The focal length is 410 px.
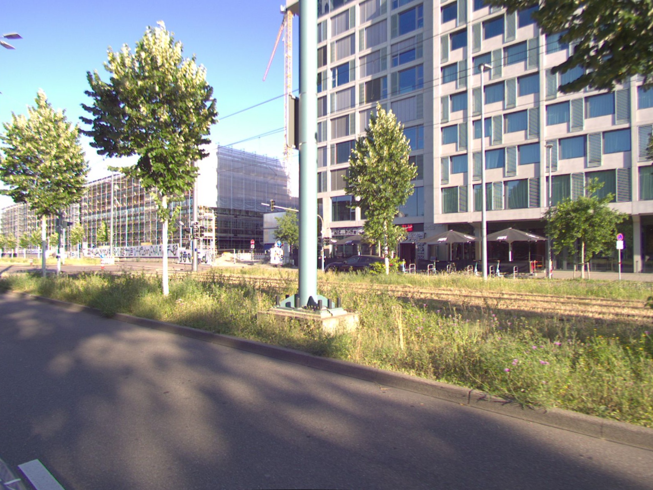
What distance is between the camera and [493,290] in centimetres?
1413

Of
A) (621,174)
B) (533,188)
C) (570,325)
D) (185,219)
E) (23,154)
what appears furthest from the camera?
(185,219)

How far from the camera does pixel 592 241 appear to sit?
25.8 meters

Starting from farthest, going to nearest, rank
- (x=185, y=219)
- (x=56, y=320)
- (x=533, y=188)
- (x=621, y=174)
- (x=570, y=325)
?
(x=185, y=219)
(x=533, y=188)
(x=621, y=174)
(x=56, y=320)
(x=570, y=325)

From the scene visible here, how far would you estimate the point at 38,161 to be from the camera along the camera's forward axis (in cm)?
1713

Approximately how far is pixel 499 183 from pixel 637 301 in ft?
88.0

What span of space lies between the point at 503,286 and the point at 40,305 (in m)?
14.4

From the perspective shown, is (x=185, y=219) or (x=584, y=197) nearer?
(x=584, y=197)

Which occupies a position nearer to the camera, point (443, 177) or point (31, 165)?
point (31, 165)

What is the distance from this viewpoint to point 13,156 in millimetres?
15696

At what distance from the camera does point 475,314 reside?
7.56 metres

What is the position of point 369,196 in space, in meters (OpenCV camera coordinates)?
(2.00, -2.18, 19.07)

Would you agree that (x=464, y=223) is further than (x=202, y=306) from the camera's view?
Yes

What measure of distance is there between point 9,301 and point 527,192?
116 feet

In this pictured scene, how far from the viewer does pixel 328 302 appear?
22.5 feet

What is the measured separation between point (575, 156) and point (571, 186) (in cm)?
226

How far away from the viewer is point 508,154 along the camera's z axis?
3540cm

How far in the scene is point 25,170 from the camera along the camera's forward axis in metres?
16.7

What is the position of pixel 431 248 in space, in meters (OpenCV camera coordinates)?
(10.62, 0.29, 42.21)

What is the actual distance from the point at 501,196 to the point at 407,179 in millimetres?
20507

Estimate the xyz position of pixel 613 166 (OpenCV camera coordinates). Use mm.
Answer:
(20838, -5533, 31007)

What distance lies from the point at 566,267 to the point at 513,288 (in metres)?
24.4

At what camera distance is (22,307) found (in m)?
10.7
